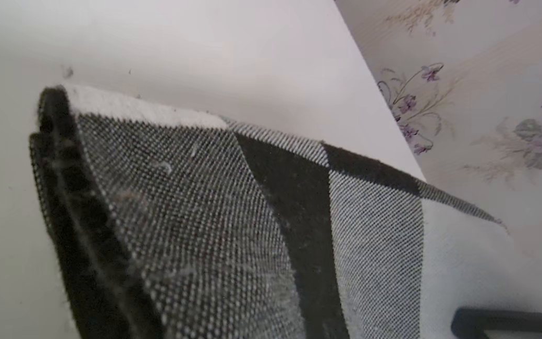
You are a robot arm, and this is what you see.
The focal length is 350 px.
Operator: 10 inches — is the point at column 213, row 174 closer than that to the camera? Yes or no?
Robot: yes
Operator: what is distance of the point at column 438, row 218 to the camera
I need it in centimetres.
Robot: 24.8 centimetres from the camera.
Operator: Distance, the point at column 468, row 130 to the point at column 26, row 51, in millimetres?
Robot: That's roughly 513 millimetres.
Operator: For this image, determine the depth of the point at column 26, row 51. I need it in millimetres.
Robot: That's 198 millimetres.
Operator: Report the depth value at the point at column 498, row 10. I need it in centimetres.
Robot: Depth: 46.5 centimetres.
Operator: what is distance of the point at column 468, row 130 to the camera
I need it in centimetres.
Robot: Maybe 52.4 centimetres.
